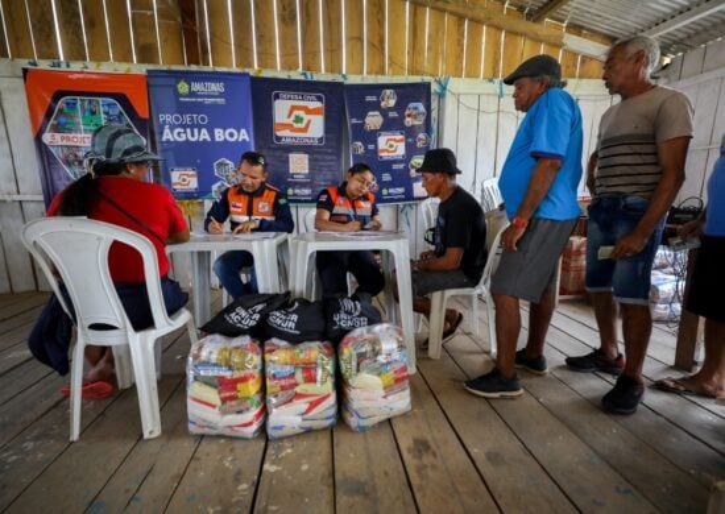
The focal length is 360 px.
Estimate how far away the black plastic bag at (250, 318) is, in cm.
146.4
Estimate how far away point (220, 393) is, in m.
1.326
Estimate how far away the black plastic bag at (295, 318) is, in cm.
143.6
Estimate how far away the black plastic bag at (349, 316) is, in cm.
150.7
